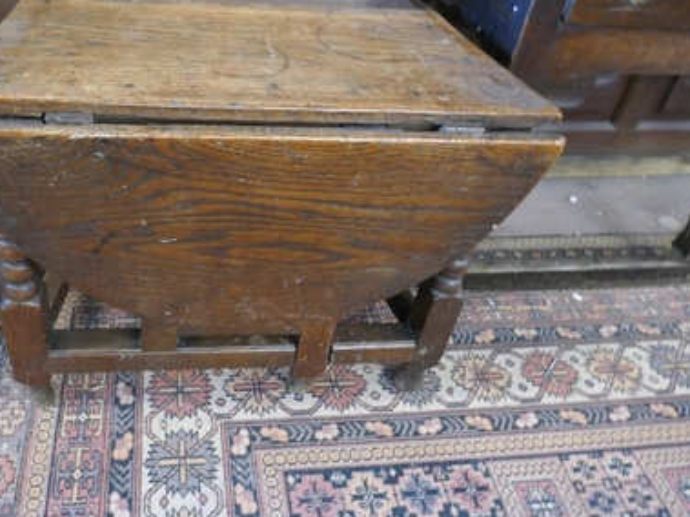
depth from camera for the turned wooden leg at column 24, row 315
1.31 metres.
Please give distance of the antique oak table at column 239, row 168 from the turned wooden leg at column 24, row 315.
0.45 metres.
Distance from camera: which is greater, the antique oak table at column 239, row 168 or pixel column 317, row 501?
Pixel column 317, row 501.
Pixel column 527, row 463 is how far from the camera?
1.45 metres.
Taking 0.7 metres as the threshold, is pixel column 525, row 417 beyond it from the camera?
Yep.
